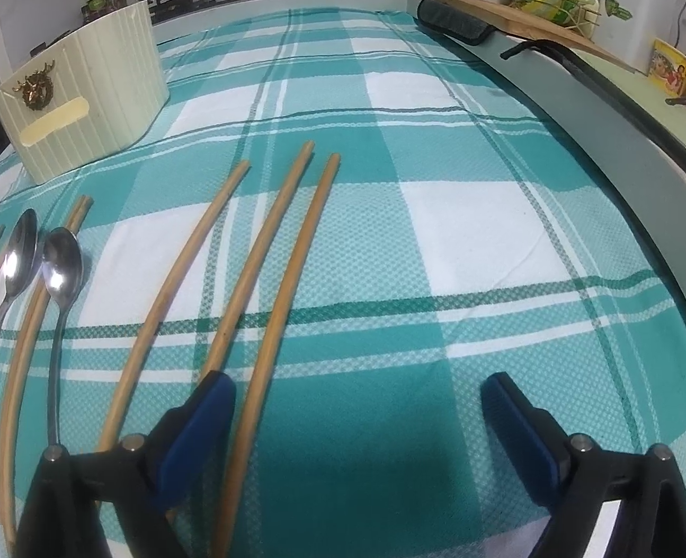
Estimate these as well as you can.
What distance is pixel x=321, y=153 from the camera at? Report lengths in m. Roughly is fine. It's about 0.19 metres away.
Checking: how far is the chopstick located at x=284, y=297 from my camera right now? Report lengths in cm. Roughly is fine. Looks like 13 centimetres.
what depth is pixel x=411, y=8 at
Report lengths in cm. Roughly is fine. Approximately 48 centimetres.
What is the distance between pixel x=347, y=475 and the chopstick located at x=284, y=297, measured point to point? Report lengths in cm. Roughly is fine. Just about 7 centimetres.
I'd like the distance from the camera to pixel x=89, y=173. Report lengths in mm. 207 millimetres, roughly.
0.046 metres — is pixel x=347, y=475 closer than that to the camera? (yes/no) no
